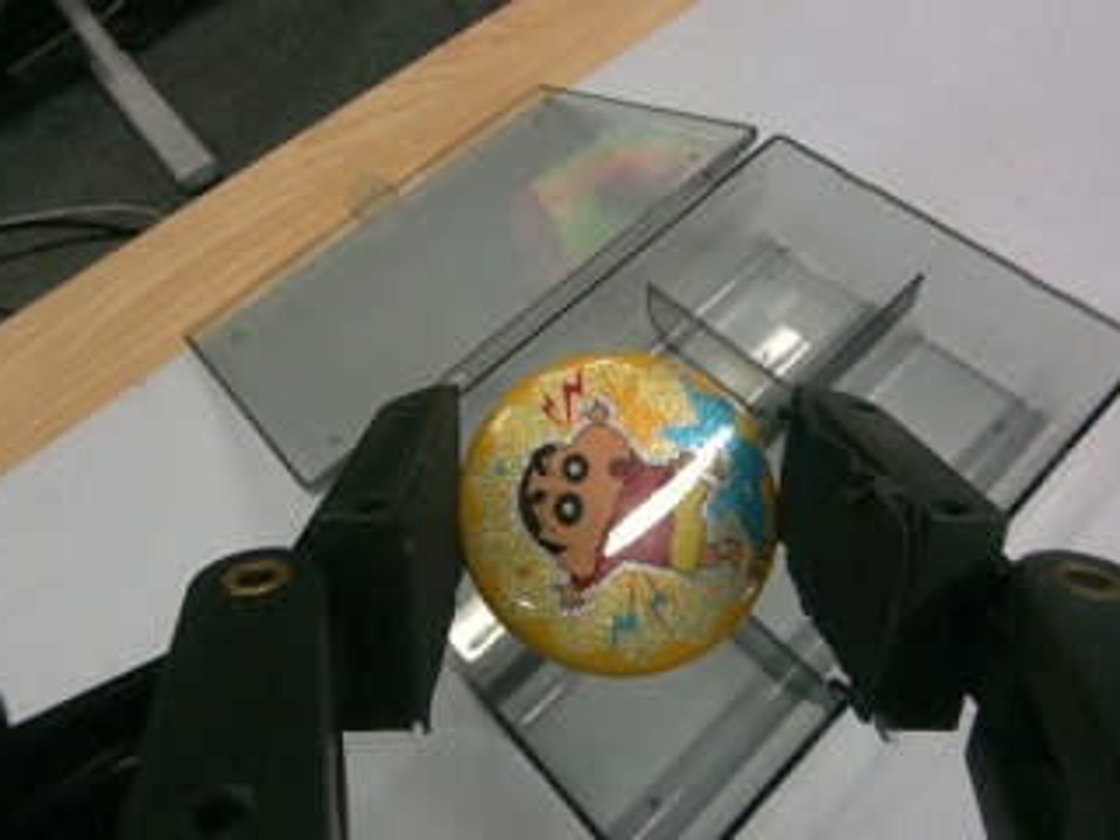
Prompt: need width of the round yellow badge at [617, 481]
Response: 3.8 centimetres

